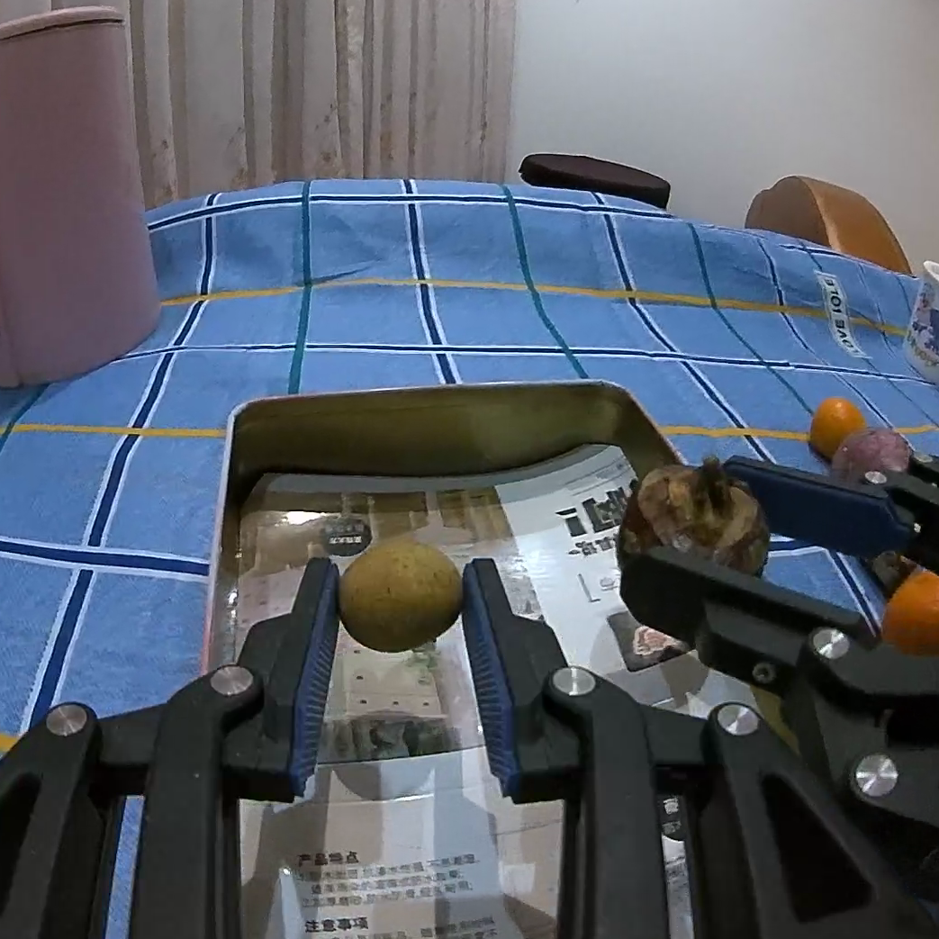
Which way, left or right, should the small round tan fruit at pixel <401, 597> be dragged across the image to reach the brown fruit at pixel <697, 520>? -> right
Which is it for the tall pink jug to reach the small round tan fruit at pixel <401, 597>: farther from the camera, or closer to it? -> closer
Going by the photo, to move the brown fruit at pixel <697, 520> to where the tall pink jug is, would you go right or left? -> left
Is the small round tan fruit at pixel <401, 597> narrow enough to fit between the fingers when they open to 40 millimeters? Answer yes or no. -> yes
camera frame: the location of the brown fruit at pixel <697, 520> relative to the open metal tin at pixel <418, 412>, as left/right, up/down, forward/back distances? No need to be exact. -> right by 57 millimeters; down by 26 millimeters; back by 95 millimeters
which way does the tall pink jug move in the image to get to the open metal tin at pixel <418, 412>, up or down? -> down
